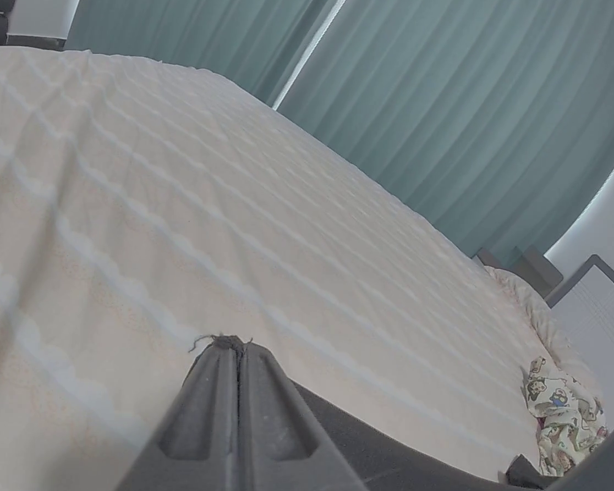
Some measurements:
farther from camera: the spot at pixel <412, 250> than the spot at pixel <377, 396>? Yep
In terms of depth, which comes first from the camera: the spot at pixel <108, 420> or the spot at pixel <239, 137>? spot at pixel <108, 420>
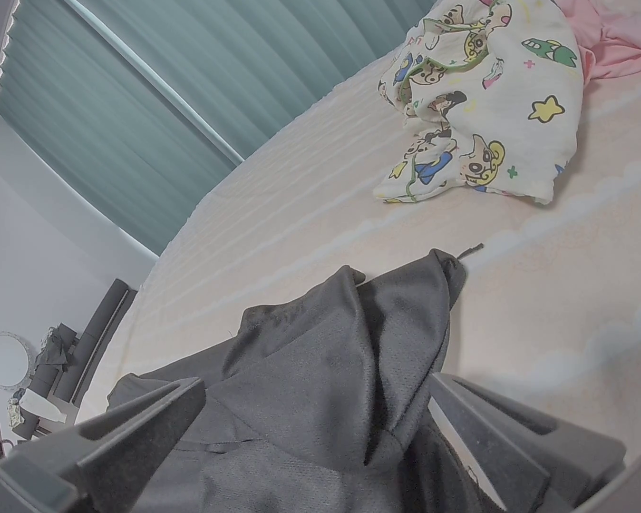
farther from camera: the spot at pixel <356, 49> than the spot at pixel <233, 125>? Nope
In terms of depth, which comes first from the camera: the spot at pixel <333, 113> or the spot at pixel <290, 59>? spot at pixel <333, 113>
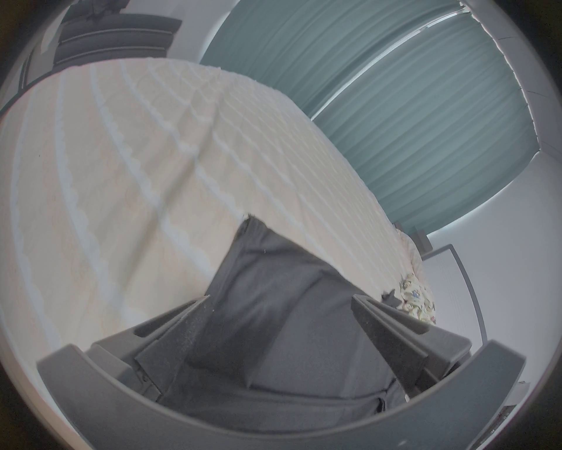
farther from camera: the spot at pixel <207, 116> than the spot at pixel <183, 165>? Yep
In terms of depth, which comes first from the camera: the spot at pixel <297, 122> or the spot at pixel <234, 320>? spot at pixel <234, 320>
